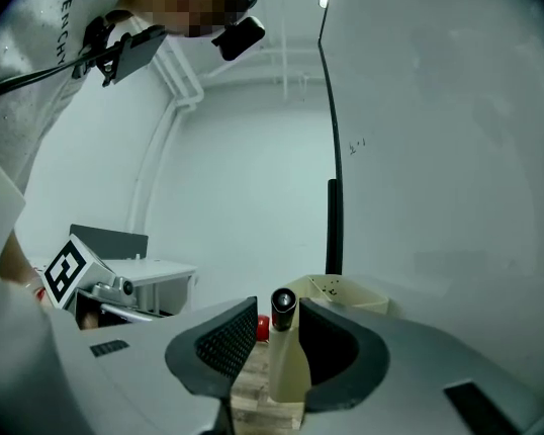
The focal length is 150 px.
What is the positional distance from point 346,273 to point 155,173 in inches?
87.40

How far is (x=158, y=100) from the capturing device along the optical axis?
1412mm

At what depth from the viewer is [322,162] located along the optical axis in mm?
1653

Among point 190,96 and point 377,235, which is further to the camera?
point 190,96

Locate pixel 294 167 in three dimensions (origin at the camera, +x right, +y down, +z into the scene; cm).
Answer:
(25.5, -56.6, 167.1)

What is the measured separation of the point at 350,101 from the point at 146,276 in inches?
53.70

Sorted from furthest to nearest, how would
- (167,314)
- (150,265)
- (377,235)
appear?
(167,314), (150,265), (377,235)

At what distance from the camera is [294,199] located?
1611mm

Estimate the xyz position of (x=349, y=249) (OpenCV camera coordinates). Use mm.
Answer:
(110, 45, 201)

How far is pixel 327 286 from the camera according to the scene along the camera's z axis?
0.199 meters

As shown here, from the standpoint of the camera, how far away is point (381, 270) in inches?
5.04

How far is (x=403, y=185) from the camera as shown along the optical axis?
0.108 m

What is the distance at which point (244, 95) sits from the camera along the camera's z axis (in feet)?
6.405

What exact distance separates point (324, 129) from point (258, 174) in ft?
3.340

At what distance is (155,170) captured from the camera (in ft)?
5.328

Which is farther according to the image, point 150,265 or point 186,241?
point 186,241

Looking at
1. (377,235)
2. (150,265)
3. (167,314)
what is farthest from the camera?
(167,314)

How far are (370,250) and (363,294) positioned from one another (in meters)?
0.051

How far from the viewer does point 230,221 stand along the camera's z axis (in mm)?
1635

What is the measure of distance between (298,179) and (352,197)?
1.504 meters

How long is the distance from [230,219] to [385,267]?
1.617 metres

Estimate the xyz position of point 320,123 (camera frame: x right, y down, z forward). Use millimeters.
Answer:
(612, -1206, 1746)
